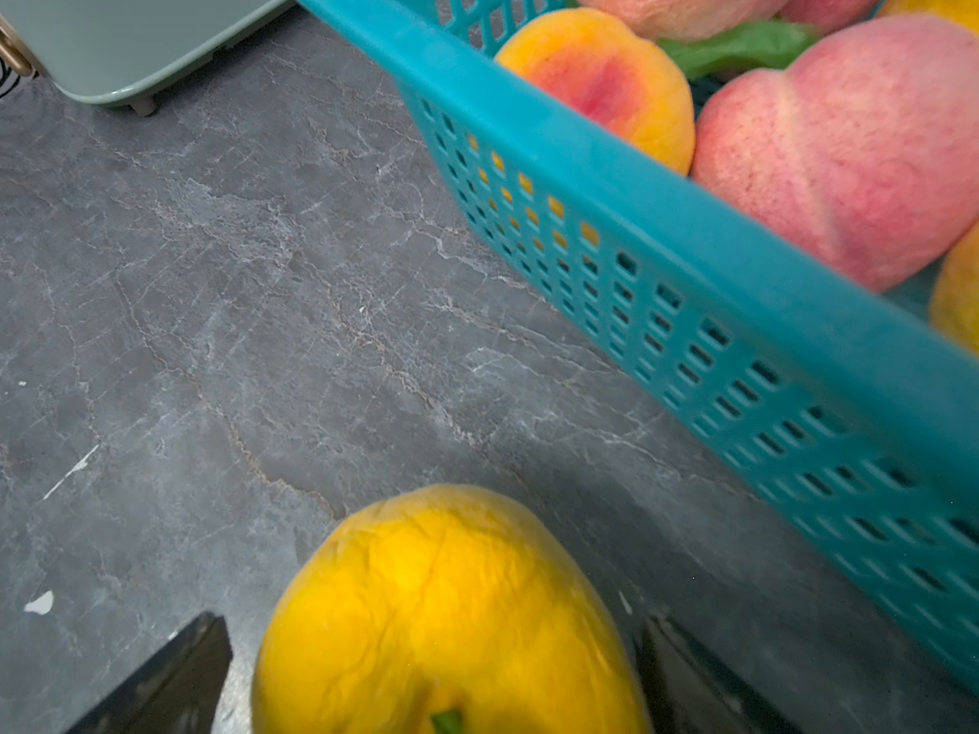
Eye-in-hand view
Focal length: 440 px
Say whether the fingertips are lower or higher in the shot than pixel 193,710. higher
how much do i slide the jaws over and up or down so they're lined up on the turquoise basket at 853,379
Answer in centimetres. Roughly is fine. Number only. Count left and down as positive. (-4, -6)
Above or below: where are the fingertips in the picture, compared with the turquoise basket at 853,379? below
